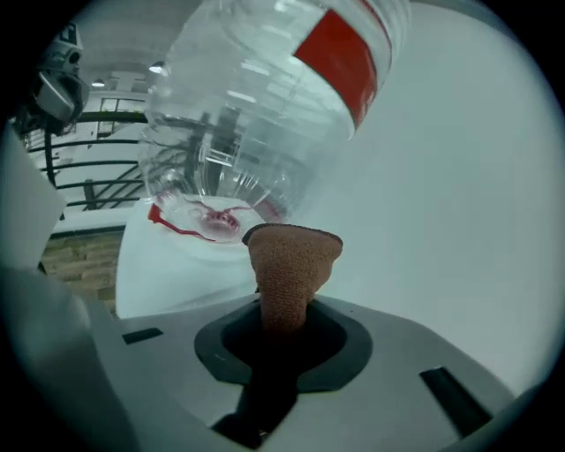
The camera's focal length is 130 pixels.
Compared with the spot at pixel x=345, y=209, is the spot at pixel x=372, y=180 farther from the camera?
Answer: no
In terms of depth, which comes first from the camera: the spot at pixel x=242, y=278 or the spot at pixel x=365, y=167?
Answer: the spot at pixel x=242, y=278
The spot at pixel x=391, y=249 is less than 18 in from camera, true?
Answer: yes
How far from the camera would you say the spot at pixel x=394, y=270 is?
Answer: 10.8 in
What's the distance to the spot at pixel x=378, y=237 from the camera position?
Answer: 11.8 in
